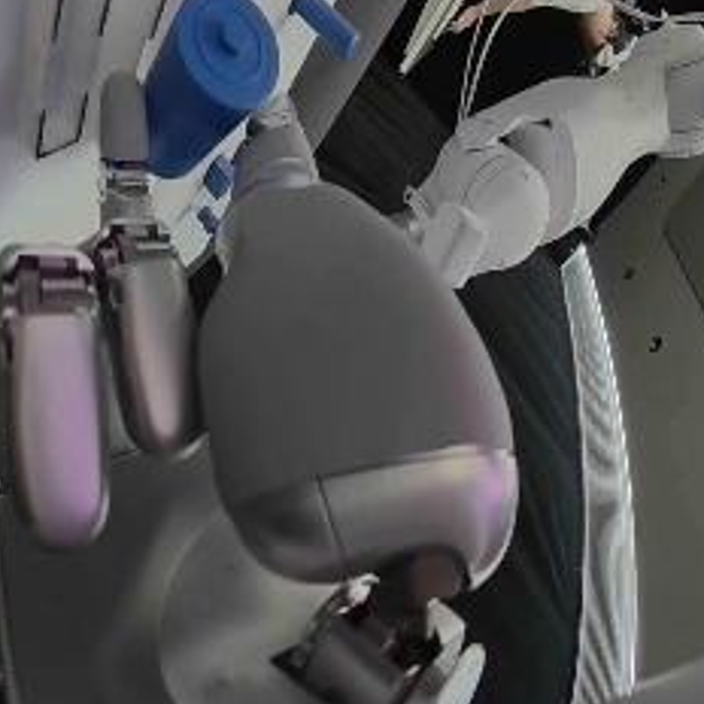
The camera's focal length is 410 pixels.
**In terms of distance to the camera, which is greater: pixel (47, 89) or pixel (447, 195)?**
Pixel (447, 195)

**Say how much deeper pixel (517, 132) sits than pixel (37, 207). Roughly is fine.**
23 cm

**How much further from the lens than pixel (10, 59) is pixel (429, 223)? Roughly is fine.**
29 cm

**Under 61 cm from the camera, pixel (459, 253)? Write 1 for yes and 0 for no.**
1

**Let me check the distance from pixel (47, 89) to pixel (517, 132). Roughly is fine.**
38 cm

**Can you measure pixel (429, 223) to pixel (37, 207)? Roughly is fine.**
30 cm

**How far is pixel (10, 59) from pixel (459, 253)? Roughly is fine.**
31 cm

